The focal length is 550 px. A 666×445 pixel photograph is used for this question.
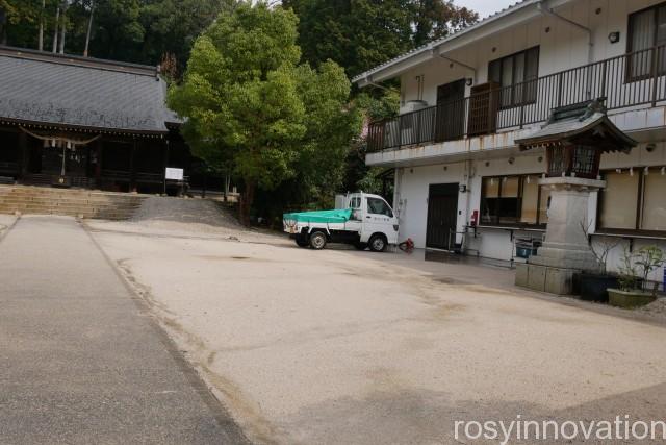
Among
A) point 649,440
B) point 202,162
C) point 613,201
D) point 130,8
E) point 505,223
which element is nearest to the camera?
point 649,440

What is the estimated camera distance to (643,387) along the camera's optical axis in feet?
14.5

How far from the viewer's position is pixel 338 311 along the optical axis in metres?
6.96

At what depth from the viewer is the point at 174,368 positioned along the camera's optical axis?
13.7 ft

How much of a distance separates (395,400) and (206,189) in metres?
29.2

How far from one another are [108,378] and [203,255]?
849 cm

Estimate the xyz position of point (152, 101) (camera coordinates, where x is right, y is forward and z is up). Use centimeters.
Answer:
(-965, 2962, 645)

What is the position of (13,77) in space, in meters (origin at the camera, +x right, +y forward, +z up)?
(-17.05, 29.53, 7.71)

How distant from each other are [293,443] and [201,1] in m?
52.0

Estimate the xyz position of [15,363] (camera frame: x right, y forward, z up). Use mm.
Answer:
(-2312, 4031, -1022)

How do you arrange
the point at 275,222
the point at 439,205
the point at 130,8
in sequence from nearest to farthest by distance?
the point at 439,205, the point at 275,222, the point at 130,8

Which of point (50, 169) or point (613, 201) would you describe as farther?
point (50, 169)

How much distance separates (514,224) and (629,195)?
12.1ft

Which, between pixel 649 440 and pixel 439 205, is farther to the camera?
pixel 439 205

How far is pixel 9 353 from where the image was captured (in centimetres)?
424

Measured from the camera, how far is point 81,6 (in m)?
50.1

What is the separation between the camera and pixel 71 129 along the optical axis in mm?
25812

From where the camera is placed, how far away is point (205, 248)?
14.0 meters

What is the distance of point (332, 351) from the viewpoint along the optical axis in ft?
16.6

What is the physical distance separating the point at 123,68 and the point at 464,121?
23.6 m

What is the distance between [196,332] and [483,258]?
1277 centimetres

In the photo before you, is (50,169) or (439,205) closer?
(439,205)

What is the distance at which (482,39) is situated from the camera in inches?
615
